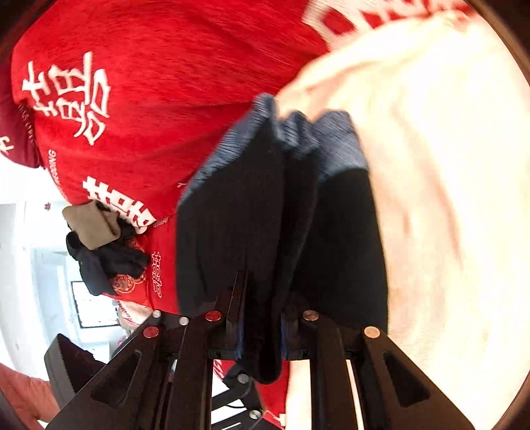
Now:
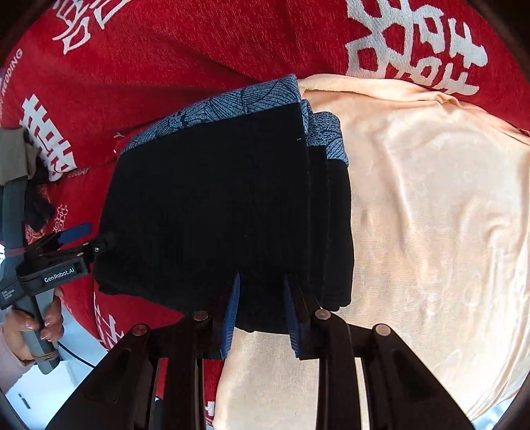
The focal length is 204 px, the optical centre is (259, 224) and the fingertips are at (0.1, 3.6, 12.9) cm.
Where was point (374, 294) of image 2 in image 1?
[425, 318]
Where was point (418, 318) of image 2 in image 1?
[479, 343]
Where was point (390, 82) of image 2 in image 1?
[380, 32]
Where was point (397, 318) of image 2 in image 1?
[454, 344]
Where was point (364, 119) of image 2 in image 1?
[379, 93]
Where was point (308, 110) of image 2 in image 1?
[298, 122]
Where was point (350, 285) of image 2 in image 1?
[386, 303]
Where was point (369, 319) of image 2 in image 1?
[419, 346]
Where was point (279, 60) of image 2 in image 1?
[262, 73]
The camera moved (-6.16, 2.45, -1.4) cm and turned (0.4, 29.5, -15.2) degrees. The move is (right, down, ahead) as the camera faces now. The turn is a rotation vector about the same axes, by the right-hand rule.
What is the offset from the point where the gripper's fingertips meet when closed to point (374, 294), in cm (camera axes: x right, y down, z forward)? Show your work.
Same point in image 1: (425, 318)
Lens distortion: too large to triangulate
Depth by eye ≈ 14.0 cm
Right of the camera ≈ 9.3 cm
Down from the camera ≈ 5.7 cm
Offset = (right, down, depth) − fingertips = (9.3, 5.7, 14.0) − (0.1, 3.6, 12.9) = (9.2, 2.1, 1.1) cm
Would the fingertips close on that exact spot? no
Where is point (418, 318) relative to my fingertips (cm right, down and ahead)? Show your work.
Same point in image 1: (479, 343)
Lens distortion: too large to triangulate
Depth by eye ≈ 11.9 cm
Right of the camera ≈ 13.3 cm
Down from the camera ≈ 7.8 cm
Offset = (right, down, depth) − fingertips = (13.3, 7.8, 11.9) − (0.1, 3.6, 12.9) = (13.2, 4.2, -1.0) cm
Would the fingertips close on that exact spot? no
